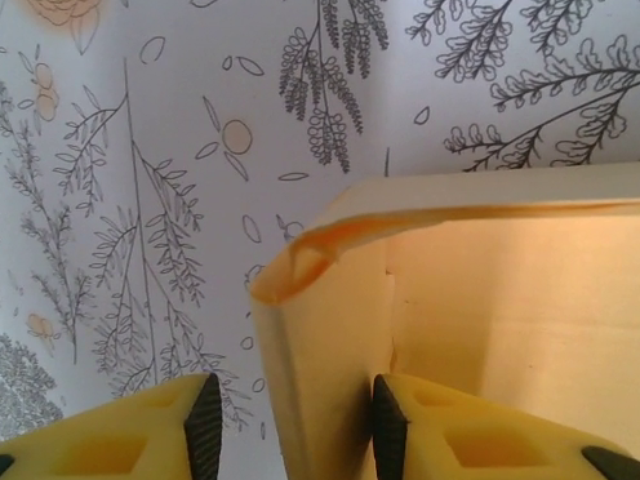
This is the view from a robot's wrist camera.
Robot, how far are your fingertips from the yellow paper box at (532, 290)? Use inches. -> 2.0 inches
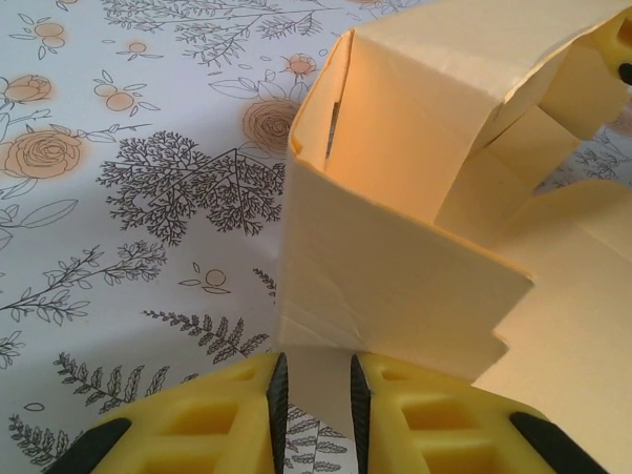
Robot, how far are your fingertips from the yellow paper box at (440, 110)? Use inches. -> 2.5 inches
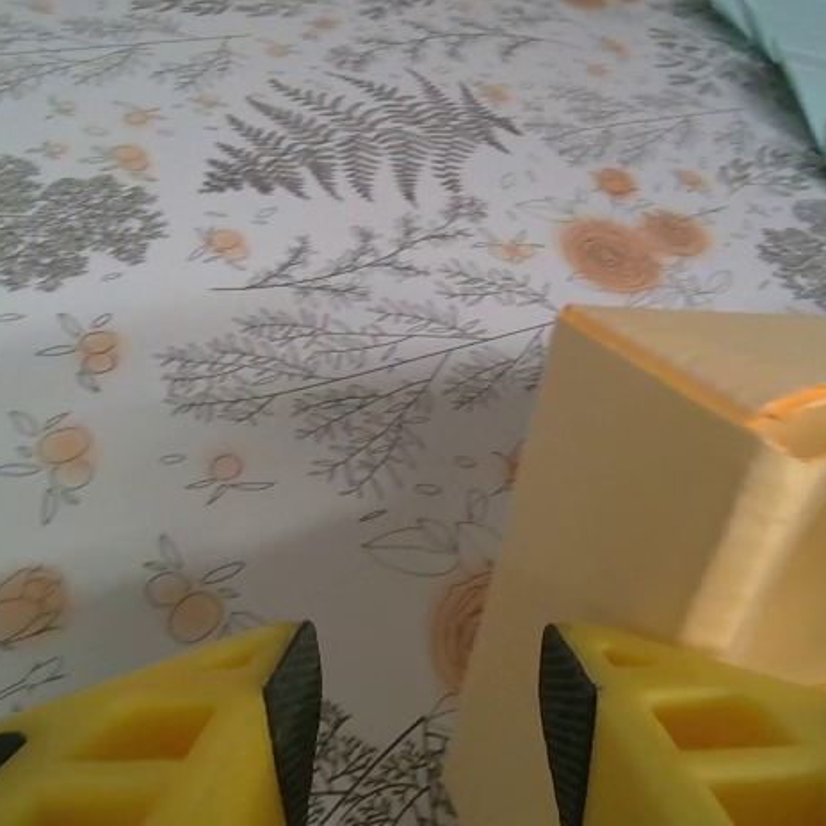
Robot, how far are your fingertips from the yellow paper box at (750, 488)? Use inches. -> 1.8 inches
